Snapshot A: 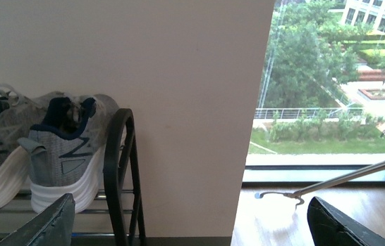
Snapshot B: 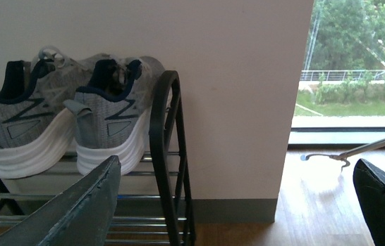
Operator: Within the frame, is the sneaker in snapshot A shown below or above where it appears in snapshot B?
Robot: below
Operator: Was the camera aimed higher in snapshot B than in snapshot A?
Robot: no
